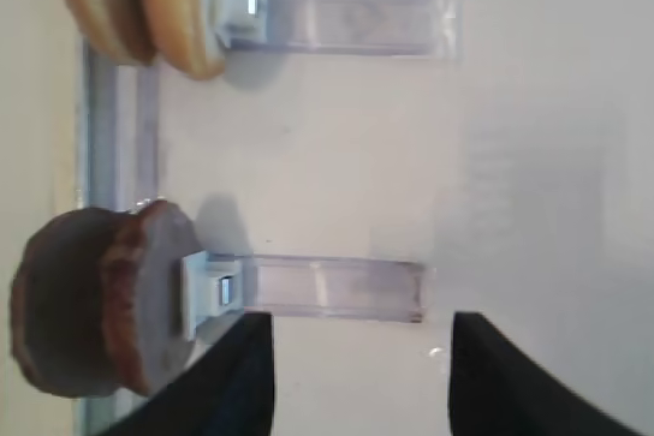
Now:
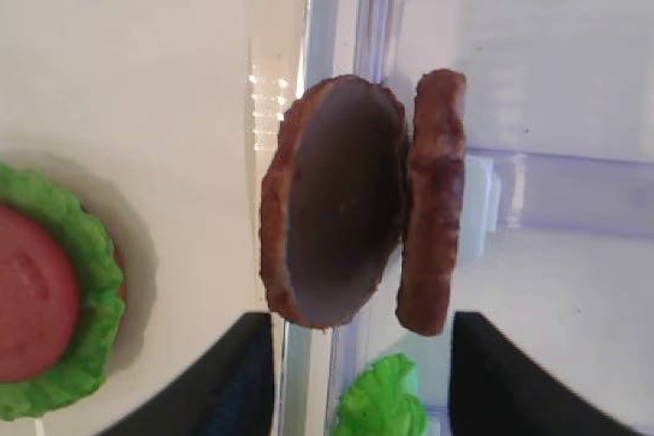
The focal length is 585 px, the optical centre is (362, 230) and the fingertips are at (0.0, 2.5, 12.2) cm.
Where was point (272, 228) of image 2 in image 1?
[16, 319]
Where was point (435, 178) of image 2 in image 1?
[113, 274]
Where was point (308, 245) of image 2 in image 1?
[49, 331]
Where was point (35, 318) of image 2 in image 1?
out of view
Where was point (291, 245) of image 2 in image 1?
[29, 330]
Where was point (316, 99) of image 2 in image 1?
[53, 225]
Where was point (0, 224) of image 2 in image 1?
out of view
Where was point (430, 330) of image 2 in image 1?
[142, 391]
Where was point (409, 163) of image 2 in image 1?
[99, 265]
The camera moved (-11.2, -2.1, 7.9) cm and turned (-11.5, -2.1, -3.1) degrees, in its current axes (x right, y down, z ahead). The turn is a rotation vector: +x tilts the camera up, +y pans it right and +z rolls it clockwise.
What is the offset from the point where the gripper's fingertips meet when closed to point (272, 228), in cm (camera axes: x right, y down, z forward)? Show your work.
Same point in image 1: (16, 319)
Lens distortion: small
Corrected for the turn = (16, 319) rotated by (11.5, 2.1, 3.1) degrees = (46, 183)
Shift in x = 46 - 272 = -226 px
Pixels from centre = 46 - 362 = -316 px
Depth = (focal length * move right - pixels from centre * move ahead) / shift = (585 * (-11.2) - (-316) * 7.9) / (-226) = (-6552 - (-2496.4)) / (-226) = -4055.6 / (-226) = 17.9 cm
Right of the camera = (x - centre x) * depth / focal length = (272 - 362) * 17.9 / 585 = -2.8 cm
Down from the camera = (y - centre y) * depth / focal length = (228 - 230) * 17.9 / 585 = -0.1 cm
Offset = (right, down, depth) - fingertips = (-2.8, -0.1, 17.9) - (0.0, 2.5, 12.2) = (-2.8, -2.6, 5.7) cm
Between the fingers? no
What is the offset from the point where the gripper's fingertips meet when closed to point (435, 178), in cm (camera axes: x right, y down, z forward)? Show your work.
Same point in image 1: (113, 274)
Lens distortion: small
Corrected for the turn = (113, 274) rotated by (11.5, 2.1, 3.1) degrees = (137, 143)
Shift in x = 137 - 435 = -298 px
Pixels from centre = 137 - 362 = -225 px
Depth = (focal length * move right - pixels from centre * move ahead) / shift = (585 * (-11.2) - (-225) * 7.9) / (-298) = (-6552 - (-1777.5)) / (-298) = -4774.5 / (-298) = 16.0 cm
Right of the camera = (x - centre x) * depth / focal length = (435 - 362) * 16.0 / 585 = 2.0 cm
Down from the camera = (y - centre y) * depth / focal length = (178 - 230) * 16.0 / 585 = -1.4 cm
Offset = (right, down, depth) - fingertips = (2.0, -1.4, 16.0) - (0.0, 2.5, 12.2) = (2.0, -3.9, 3.8) cm
Between the fingers? no
